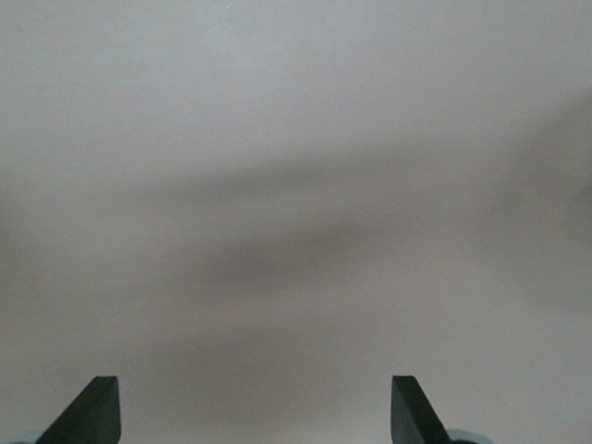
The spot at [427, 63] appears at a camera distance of 45 centimetres.
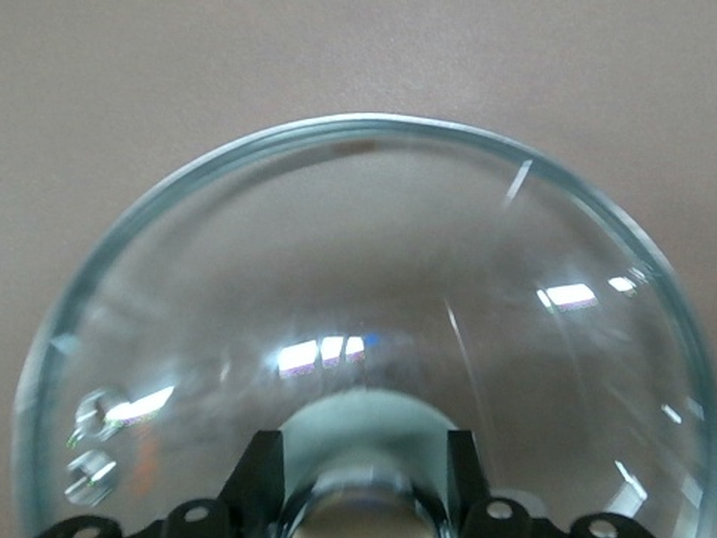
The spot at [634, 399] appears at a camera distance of 20 centimetres.
